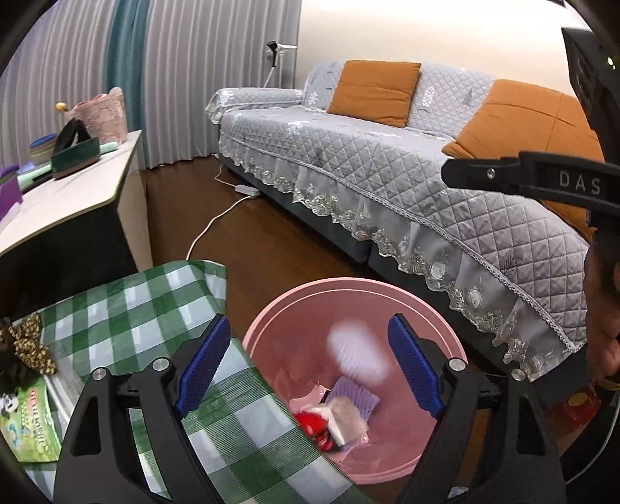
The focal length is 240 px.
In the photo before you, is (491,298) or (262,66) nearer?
(491,298)

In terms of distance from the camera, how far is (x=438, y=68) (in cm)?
80.2

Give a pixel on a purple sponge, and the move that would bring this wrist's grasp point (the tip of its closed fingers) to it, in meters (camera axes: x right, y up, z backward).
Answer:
[355,397], offset (0.081, -0.226, -0.240)

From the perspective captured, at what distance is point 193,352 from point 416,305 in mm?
282

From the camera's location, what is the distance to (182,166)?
165.1cm

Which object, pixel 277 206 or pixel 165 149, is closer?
pixel 277 206

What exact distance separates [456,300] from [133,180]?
0.73 meters

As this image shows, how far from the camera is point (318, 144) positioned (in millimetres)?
669

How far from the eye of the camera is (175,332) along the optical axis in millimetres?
183

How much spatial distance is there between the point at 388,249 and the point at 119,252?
55.8cm

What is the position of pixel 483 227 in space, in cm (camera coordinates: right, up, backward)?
(32.5, 4.8, -36.1)

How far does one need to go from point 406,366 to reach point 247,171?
1184mm

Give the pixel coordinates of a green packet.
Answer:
(28,420)

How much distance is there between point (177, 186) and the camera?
4.294 feet

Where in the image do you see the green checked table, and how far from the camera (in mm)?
[127,310], 192 mm

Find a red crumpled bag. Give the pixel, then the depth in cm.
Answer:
(310, 420), 32.2 cm

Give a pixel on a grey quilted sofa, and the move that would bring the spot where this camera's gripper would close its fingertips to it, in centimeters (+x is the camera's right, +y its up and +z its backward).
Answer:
[387, 167], offset (17.9, 23.3, -37.8)

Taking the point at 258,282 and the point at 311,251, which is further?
the point at 311,251

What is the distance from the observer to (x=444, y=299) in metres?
0.50

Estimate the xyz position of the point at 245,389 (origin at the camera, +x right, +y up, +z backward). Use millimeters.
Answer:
(-48, -101, -153)

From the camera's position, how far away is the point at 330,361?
15.36 inches

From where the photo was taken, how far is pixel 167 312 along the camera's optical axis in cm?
20.0

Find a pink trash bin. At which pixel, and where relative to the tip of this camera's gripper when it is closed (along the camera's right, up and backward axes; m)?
(391, 294), offset (0.111, -0.021, -0.176)
